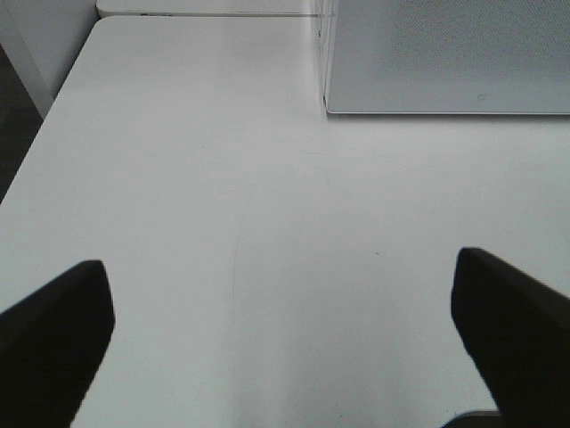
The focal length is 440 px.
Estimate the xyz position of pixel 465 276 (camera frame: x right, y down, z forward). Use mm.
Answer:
(48, 22, 116)

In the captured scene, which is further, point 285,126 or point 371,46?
point 285,126

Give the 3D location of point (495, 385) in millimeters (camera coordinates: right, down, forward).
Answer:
(50, 45, 105)

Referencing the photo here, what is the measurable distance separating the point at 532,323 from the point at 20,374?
0.099 m

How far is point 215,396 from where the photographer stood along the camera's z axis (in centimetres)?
34.2

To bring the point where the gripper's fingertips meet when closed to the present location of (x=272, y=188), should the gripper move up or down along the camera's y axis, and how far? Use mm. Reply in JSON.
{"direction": "up", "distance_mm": 38}

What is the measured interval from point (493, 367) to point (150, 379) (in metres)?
0.308

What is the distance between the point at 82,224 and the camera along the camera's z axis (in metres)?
0.448

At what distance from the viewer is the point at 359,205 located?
46.4 centimetres

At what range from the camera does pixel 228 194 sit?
47.3cm

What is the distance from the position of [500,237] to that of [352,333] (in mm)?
183

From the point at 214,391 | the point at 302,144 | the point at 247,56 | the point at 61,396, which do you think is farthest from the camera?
the point at 247,56

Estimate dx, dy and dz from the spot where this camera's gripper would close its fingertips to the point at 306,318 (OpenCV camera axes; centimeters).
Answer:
(2.0, 7.6, 26.2)

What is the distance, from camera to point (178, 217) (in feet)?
1.489

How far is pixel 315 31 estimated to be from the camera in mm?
683

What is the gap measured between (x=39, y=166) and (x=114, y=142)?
0.084m

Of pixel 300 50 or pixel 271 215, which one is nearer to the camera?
pixel 271 215

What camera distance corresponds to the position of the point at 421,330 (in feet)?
1.233

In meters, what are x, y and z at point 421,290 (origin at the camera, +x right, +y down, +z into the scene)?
(0.125, 0.087, 0.400)

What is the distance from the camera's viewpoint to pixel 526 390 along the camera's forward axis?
3.67 inches

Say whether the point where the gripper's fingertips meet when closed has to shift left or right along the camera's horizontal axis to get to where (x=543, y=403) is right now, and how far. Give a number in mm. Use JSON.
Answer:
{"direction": "right", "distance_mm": 51}

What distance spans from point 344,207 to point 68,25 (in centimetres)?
48.6

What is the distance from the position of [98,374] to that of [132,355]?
0.028 meters

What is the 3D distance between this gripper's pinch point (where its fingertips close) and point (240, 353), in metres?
0.264

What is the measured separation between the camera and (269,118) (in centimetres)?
55.4

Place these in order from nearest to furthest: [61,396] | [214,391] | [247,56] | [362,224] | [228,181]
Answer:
[61,396] → [214,391] → [362,224] → [228,181] → [247,56]
